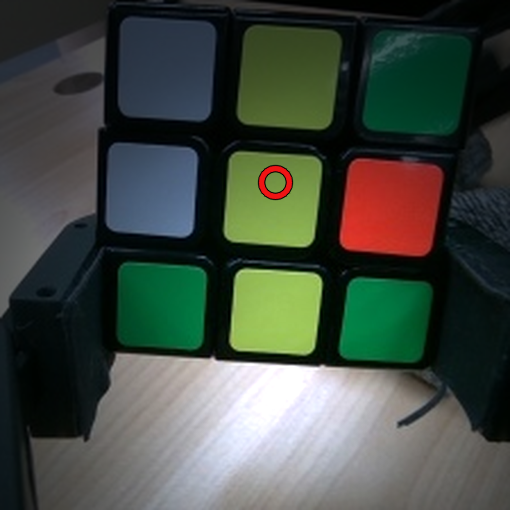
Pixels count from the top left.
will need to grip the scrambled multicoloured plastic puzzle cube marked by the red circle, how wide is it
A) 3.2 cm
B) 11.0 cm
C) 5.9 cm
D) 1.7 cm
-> C)
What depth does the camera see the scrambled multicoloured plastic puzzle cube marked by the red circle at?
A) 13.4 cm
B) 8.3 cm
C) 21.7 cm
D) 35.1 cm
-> B)
